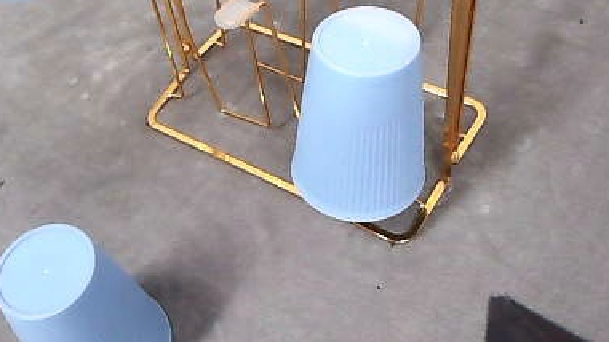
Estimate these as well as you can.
**Question:** Where is the outer cup @ x=358, y=155 left-right relative to the gripper fingers, and how far? A rough figure will do.
**Answer:** 0.07 metres to the right

